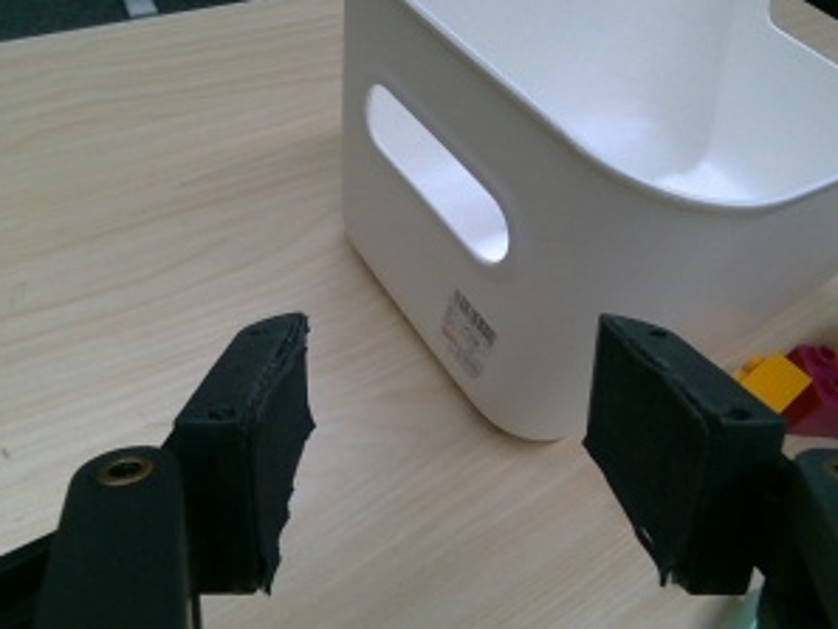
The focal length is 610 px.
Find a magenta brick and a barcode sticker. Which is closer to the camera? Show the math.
Magenta brick: at (822, 413), depth ≈ 26.7 cm
Barcode sticker: at (469, 334), depth ≈ 23.2 cm
Depths: 23.2 < 26.7
Closer: barcode sticker
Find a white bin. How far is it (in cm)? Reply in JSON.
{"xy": [664, 111], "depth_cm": 39.0}
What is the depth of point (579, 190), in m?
0.154
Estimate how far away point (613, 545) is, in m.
0.242
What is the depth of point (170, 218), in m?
0.317
